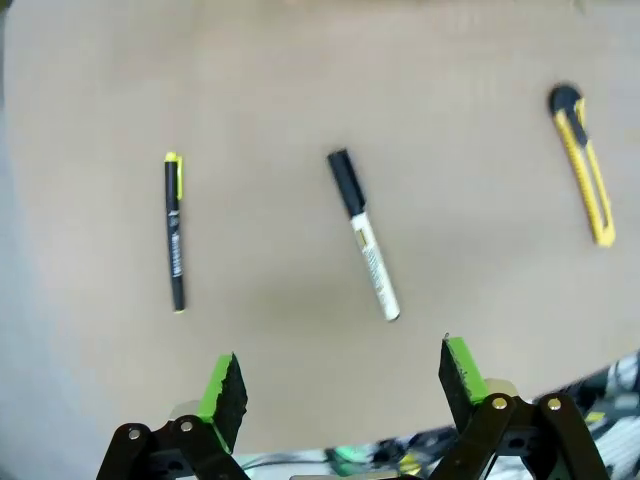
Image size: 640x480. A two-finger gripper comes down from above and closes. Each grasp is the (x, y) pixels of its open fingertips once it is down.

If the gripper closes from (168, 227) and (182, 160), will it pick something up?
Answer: No

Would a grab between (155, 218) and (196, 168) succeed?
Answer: No

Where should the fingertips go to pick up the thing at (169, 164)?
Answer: [[161, 235], [192, 236]]

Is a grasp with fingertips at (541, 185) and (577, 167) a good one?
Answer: No

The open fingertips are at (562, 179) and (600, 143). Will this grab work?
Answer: Yes

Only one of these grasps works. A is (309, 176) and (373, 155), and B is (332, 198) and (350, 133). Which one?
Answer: A

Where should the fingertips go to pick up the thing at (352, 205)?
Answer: [[329, 204], [376, 188]]

